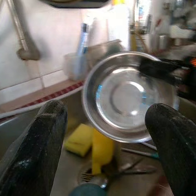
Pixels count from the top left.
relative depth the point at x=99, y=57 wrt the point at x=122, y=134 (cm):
25.1
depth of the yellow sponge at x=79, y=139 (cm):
46.3
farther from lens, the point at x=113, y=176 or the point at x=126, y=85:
point at x=113, y=176
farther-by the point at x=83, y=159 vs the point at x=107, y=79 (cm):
15.0
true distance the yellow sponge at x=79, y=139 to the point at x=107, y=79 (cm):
24.2
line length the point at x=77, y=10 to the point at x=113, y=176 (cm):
48.7
